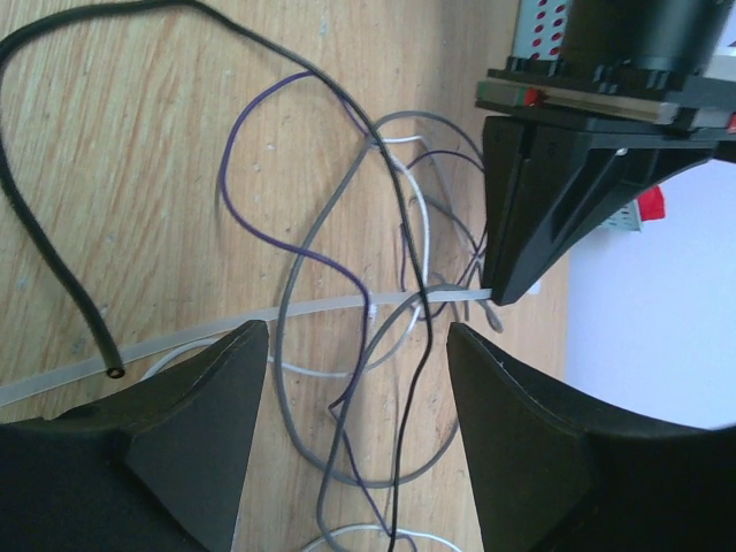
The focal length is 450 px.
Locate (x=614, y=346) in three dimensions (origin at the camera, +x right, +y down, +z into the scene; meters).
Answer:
(0.327, 0.091, 0.602)

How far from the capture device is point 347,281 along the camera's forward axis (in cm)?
21.3

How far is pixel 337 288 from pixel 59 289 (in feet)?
0.37

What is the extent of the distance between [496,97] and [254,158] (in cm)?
10.7

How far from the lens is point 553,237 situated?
20.3 centimetres

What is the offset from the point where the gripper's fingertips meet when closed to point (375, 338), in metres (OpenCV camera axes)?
(0.008, 0.012, 0.080)

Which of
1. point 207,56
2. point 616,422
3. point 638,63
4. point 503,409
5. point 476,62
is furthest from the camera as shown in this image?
point 476,62

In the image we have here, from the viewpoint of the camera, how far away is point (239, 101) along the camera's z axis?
0.16m

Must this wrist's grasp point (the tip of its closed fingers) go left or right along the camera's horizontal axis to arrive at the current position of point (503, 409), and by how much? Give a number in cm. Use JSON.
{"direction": "right", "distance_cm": 3.4}

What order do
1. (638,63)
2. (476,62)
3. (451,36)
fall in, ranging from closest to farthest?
(638,63)
(451,36)
(476,62)

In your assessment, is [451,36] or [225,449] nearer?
[225,449]

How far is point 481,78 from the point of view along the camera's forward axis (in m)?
0.34

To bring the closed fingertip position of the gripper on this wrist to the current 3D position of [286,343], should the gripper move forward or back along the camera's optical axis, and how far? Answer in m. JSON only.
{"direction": "forward", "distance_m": 0.033}

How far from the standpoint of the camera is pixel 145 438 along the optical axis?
6.6cm

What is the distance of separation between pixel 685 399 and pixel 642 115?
53.9cm

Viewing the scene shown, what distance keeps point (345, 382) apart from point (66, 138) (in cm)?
14.8

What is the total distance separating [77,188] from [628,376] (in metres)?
0.65

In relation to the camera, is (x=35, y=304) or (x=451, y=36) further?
(x=451, y=36)

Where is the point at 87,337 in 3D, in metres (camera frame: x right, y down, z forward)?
(-0.076, 0.016, 0.120)

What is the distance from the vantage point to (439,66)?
0.28 metres

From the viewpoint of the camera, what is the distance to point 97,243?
121mm

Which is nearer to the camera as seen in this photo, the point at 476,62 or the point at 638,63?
the point at 638,63

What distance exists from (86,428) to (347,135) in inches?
6.91

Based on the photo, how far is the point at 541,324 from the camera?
1.628ft

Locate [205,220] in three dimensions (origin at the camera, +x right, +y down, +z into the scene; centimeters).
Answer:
(-5.5, -1.9, 14.9)

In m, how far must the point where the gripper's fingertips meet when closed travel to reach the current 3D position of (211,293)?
0.05

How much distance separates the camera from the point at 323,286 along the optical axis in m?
0.20
